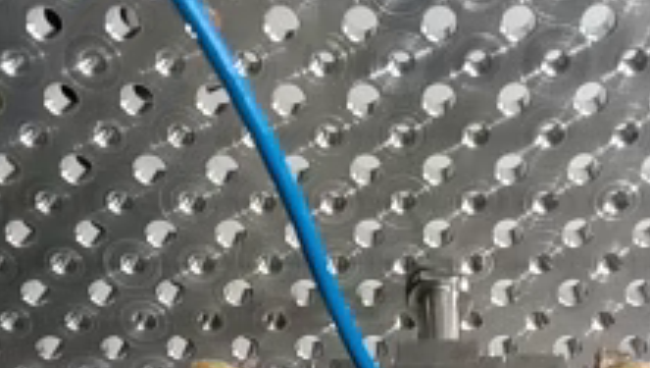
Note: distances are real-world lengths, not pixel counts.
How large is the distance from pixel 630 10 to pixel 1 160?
6.77 inches

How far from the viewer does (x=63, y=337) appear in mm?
276

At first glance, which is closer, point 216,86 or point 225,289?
point 216,86

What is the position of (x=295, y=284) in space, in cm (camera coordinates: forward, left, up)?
(26.0, 0.9, -2.9)

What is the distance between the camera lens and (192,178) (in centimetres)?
24.9

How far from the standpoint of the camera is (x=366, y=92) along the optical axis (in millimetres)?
235

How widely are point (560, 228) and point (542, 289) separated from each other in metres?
0.02

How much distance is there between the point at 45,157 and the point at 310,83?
0.08 metres

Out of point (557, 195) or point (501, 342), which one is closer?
point (557, 195)

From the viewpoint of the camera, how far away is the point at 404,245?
25.2cm

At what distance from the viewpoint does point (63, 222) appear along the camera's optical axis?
0.26 metres

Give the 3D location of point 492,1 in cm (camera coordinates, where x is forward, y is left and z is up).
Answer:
(22.1, -4.2, 4.5)

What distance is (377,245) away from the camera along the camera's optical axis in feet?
0.83

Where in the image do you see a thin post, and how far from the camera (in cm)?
(436,301), 24.9 cm

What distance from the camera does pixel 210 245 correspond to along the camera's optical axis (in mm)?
258

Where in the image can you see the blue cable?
(272, 169)

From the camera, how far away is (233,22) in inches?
9.07

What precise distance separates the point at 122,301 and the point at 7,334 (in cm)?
3.8

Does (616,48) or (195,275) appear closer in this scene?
(616,48)
